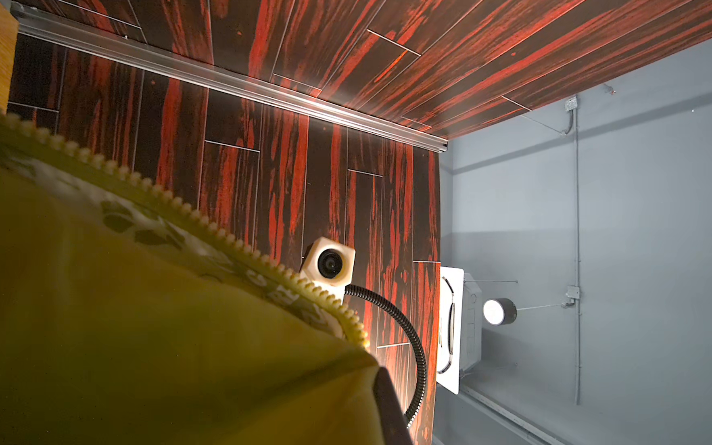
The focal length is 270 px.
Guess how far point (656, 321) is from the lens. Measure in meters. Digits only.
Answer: 1.70
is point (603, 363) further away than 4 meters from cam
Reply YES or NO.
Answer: NO.
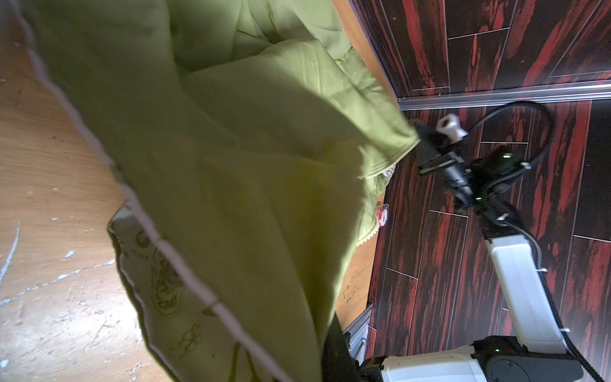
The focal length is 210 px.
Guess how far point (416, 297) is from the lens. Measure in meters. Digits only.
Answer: 0.75
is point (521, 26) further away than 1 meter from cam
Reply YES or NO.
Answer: NO.
